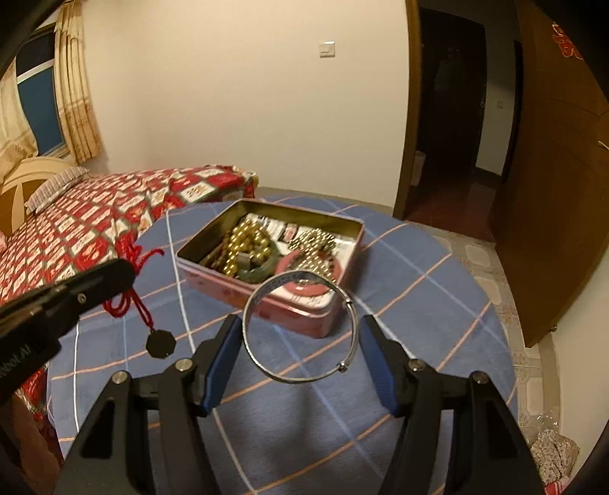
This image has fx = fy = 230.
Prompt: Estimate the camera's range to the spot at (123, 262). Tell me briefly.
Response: From the viewpoint of this photo, the spot at (123, 262) is 10.2 cm away.

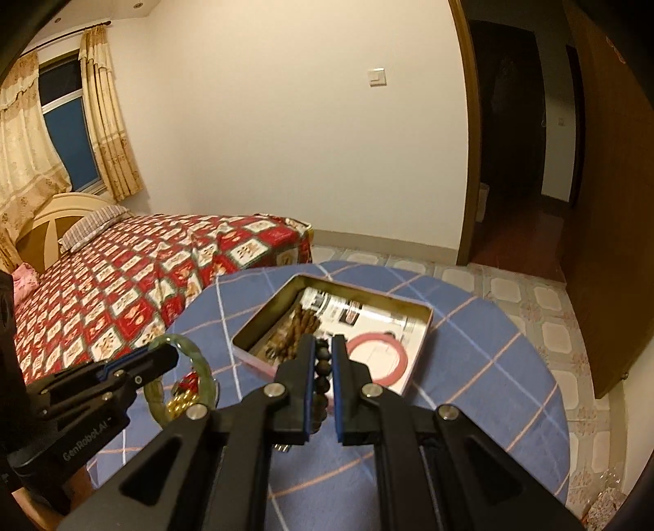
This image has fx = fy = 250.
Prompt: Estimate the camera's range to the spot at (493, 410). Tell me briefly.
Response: From the viewpoint of this photo, the spot at (493, 410) is 18.3 cm away.

